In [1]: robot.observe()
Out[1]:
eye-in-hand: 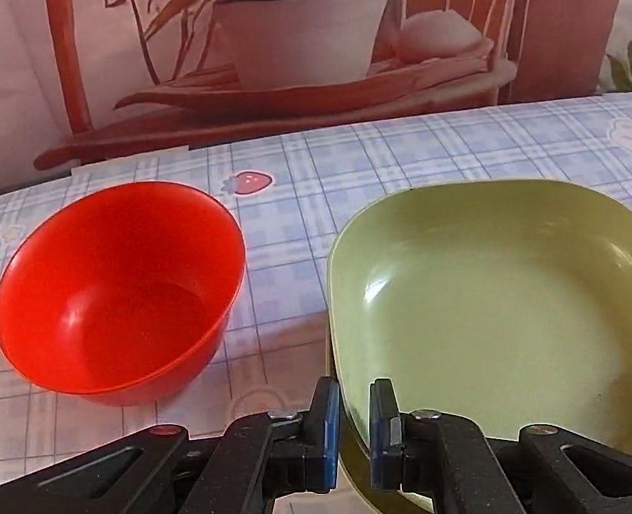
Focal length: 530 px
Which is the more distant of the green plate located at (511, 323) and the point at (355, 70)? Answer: The point at (355, 70) sits farther back.
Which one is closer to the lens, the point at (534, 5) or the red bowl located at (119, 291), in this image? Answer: The red bowl located at (119, 291) is closest.
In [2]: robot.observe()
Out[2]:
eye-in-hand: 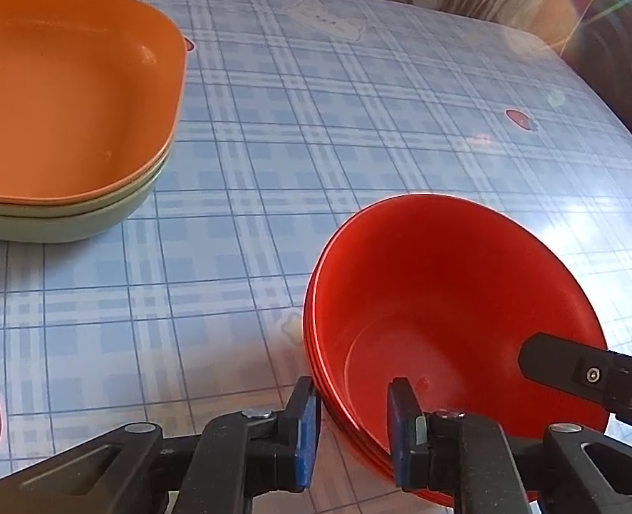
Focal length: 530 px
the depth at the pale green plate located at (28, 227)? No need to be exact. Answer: Approximately 0.16 m.
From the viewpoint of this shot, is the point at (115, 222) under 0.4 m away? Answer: yes
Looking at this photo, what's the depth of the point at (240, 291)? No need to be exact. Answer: Around 0.21 m.
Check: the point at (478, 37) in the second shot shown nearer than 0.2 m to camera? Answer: no
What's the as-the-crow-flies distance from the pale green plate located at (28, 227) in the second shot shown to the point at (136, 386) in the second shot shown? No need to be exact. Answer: 0.07 m or so.
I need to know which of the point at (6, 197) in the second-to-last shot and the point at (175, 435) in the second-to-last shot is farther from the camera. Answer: Looks like the point at (6, 197) in the second-to-last shot.
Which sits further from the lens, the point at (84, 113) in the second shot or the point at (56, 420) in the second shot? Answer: The point at (84, 113) in the second shot is further.
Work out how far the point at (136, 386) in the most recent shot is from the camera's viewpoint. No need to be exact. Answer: 0.17 m from the camera.
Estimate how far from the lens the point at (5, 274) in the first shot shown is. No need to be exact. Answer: Somewhere near 0.21 m.
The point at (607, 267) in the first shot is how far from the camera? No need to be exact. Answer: 0.20 m, roughly.
